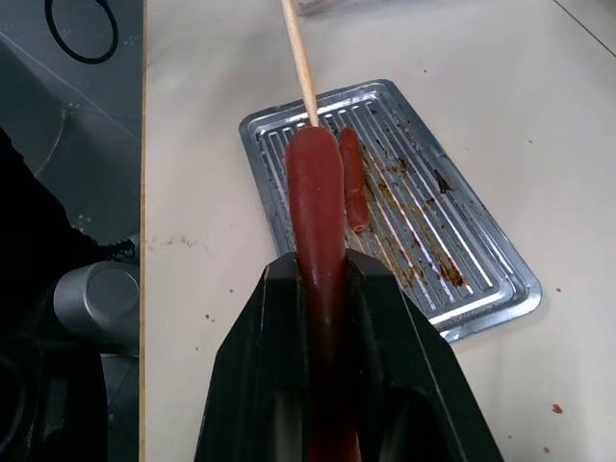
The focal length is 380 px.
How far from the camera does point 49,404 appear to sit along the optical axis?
0.314 metres

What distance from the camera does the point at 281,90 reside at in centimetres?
33.6

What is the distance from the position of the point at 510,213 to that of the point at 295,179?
0.662 ft

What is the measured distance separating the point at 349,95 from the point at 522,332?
0.214 m

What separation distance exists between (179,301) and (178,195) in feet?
0.284

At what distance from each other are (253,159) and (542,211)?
20.1 centimetres

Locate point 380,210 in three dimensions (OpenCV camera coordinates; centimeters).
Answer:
(5.2, -1.3, 26.0)

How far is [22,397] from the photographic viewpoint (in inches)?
11.95

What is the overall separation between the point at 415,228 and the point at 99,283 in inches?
12.93

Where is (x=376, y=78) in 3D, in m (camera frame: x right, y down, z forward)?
(0.062, -0.128, 0.325)

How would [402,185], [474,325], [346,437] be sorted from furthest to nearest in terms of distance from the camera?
[402,185] → [474,325] → [346,437]

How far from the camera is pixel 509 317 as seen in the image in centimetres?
20.9

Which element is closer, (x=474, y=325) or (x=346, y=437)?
(x=346, y=437)

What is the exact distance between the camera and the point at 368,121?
0.299 meters

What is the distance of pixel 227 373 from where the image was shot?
61 millimetres

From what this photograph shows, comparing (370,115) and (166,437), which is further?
(370,115)

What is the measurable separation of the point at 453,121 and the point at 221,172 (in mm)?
182

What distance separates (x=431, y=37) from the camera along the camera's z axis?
344 millimetres

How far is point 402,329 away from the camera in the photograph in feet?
0.211

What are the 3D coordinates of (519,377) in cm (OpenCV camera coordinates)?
(11.4, 7.9, 20.0)

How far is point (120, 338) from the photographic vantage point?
15.74 inches

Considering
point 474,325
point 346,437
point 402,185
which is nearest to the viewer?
point 346,437

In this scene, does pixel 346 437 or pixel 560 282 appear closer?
pixel 346 437
